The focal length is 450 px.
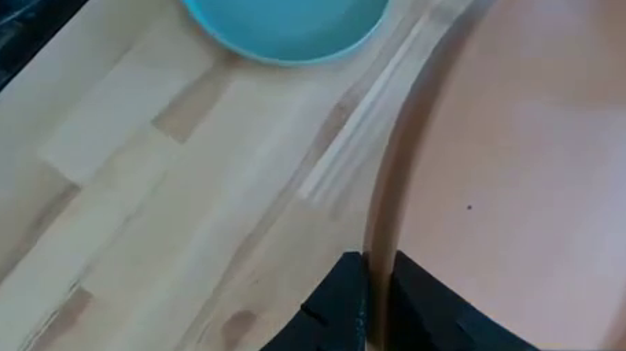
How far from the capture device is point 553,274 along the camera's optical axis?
0.485 ft

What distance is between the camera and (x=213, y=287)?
33.4 centimetres

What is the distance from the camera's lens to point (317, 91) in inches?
14.91

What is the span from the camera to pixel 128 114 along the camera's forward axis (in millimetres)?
355

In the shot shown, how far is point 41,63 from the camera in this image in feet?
1.168

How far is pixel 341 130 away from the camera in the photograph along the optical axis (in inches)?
14.70

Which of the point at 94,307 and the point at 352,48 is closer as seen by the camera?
the point at 94,307

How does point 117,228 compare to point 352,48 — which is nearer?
point 117,228

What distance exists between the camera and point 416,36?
0.402 m

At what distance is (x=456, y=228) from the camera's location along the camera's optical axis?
0.129m

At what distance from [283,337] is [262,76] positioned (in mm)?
332

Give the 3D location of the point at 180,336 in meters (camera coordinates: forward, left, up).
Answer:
(0.323, 0.097, -0.118)

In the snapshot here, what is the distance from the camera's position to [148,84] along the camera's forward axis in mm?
363

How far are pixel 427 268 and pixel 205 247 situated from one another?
244 millimetres

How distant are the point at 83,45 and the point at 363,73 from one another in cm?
22.7

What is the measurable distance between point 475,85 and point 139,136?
291 millimetres

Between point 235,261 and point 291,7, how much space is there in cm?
22.0

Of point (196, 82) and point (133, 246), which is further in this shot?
point (196, 82)

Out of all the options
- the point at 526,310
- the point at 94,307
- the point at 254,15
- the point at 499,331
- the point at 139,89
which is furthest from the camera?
the point at 254,15

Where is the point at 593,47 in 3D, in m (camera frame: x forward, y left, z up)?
(0.140, -0.090, 0.041)

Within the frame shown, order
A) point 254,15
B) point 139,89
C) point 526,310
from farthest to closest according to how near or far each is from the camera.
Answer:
point 254,15 > point 139,89 > point 526,310

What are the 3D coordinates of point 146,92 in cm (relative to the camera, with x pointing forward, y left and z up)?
(36.1, 13.2, 6.5)

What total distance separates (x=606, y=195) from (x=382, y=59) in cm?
26.6
